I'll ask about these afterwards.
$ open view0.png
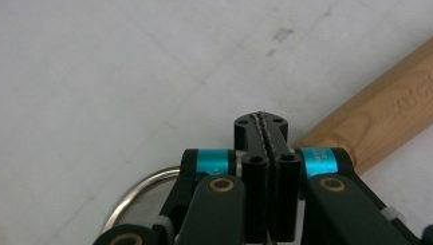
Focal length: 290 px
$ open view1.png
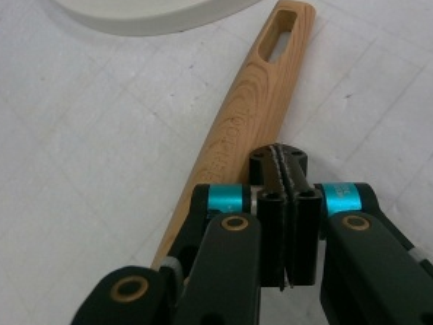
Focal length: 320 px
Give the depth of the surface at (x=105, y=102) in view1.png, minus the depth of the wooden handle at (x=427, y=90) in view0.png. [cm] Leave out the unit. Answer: 5.1
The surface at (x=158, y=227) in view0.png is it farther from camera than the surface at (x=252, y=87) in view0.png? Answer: No
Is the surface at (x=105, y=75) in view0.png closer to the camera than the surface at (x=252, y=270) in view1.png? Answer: No
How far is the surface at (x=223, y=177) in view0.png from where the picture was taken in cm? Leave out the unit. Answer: 7.3
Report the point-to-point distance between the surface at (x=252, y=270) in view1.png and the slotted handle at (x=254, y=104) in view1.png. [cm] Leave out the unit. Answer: 6.9
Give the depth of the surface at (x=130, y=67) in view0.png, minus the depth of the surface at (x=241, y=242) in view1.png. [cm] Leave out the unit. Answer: 8.1
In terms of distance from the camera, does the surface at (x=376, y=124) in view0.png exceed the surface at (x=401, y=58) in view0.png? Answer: No
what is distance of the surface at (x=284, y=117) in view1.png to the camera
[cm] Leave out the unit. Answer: 11.4
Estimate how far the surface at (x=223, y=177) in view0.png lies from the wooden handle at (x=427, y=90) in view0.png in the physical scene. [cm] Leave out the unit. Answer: 8.0
